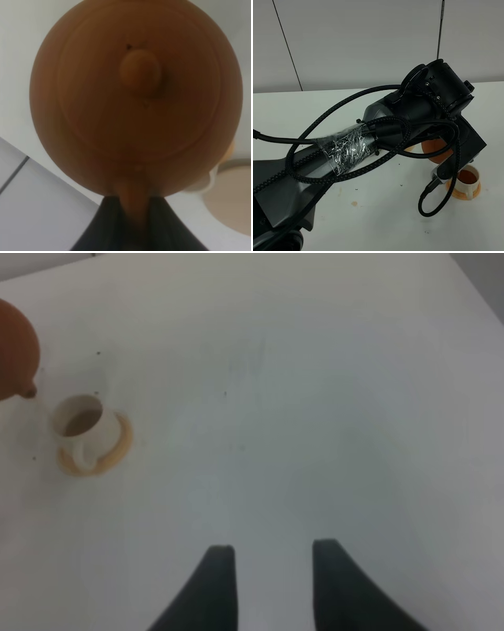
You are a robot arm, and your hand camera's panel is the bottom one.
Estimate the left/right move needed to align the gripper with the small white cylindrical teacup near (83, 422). 6.0 in left.
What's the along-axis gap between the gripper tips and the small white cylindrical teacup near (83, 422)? 9.8 in.
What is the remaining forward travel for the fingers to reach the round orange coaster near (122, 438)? 10.2 in.
